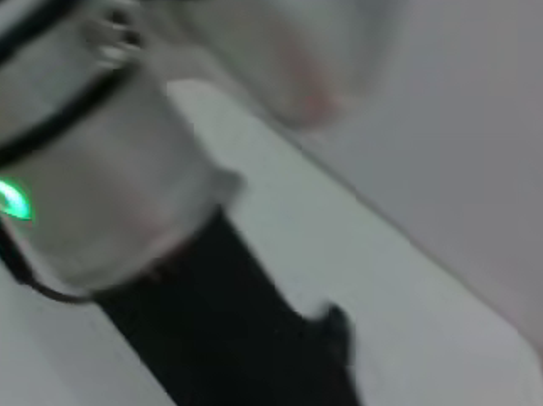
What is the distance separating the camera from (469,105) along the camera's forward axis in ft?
1.86

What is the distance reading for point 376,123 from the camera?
0.65 m

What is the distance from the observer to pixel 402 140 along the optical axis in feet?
2.09

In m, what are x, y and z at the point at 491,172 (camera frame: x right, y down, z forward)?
(0.122, -0.017, 0.579)

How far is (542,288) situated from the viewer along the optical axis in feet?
1.93

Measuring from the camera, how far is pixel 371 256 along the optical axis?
2.231ft

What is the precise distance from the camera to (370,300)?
2.114 ft

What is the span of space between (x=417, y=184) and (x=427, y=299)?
0.236 feet

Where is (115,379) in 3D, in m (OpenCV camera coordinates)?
(-0.089, 0.101, 0.578)

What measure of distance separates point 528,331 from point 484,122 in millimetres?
132

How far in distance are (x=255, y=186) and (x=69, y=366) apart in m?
0.22

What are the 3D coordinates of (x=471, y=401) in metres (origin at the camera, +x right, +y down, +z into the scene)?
(0.110, 0.110, 0.582)

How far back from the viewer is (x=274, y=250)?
684 mm

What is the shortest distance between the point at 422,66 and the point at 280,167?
19.9cm

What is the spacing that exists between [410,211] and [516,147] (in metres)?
0.12

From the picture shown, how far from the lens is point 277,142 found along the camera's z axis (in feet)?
2.57

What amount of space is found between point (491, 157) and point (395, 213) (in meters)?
0.12

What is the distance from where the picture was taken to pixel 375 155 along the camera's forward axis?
669 mm
